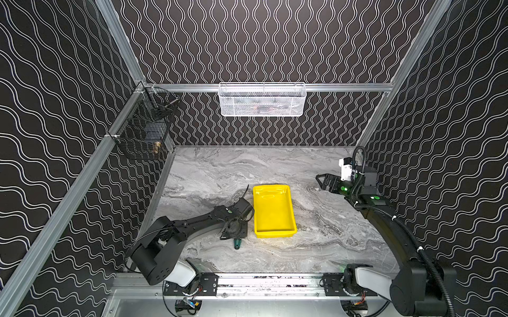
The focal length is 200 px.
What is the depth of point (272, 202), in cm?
98.7
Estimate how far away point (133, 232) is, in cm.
89.5
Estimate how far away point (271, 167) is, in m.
1.138
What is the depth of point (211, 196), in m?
1.012
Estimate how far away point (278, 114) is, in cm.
93.0
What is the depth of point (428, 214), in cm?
75.5
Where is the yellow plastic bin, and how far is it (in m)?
(273, 212), 0.935 m
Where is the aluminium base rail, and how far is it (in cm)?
(229, 285), 76.7 cm
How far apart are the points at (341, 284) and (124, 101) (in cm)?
114.5
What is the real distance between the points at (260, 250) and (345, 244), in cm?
37.2
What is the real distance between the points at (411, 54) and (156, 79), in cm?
113.0
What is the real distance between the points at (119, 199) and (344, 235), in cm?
97.3
